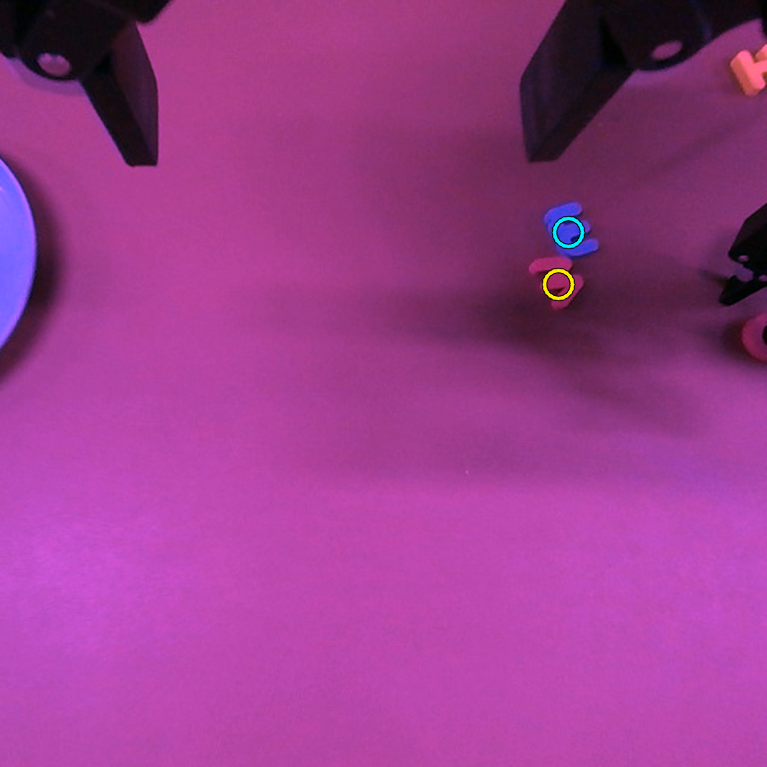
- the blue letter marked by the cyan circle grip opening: 27 mm.
